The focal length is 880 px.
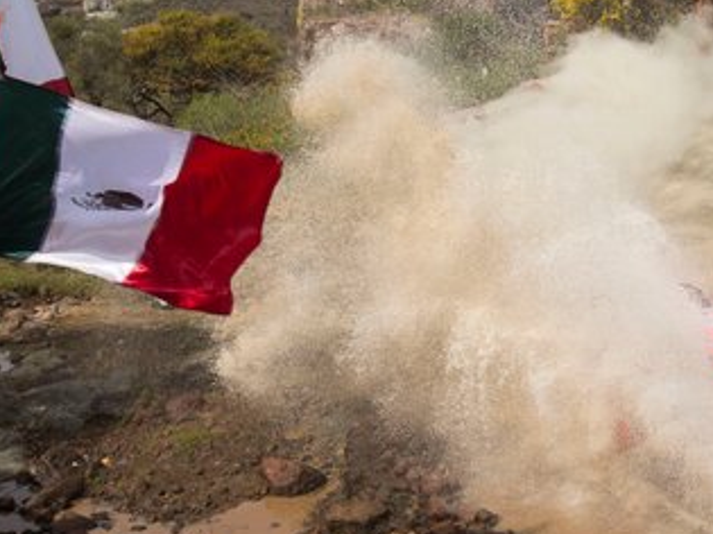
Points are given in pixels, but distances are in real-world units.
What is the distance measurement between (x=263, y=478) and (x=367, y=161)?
720 centimetres

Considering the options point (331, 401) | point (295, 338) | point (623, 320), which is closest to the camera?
point (623, 320)

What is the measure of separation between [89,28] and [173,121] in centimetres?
2422

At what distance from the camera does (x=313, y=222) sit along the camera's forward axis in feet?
47.8

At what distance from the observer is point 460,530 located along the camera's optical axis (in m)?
7.22

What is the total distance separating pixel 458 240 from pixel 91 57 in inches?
1108

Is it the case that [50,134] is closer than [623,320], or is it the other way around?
[50,134]

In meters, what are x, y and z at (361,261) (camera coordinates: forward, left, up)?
(13.44, -0.12, 0.10)

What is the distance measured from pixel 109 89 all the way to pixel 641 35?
1919cm

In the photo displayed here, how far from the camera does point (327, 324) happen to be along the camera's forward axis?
491 inches

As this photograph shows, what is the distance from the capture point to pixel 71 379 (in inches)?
481

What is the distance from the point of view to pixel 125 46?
41.2 metres

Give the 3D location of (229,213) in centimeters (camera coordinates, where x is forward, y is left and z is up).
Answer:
(539, 73, 33)

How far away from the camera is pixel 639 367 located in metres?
7.87

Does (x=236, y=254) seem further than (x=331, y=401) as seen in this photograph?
No

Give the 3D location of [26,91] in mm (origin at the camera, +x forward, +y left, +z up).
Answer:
(5014, 1748, 959)

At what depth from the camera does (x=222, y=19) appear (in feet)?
136

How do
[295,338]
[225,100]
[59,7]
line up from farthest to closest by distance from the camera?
[59,7], [225,100], [295,338]

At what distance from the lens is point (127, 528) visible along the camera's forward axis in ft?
26.9

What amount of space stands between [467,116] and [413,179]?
7925mm

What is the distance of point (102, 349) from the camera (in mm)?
13415

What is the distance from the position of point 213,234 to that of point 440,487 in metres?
3.98

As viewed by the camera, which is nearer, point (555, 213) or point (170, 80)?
point (555, 213)
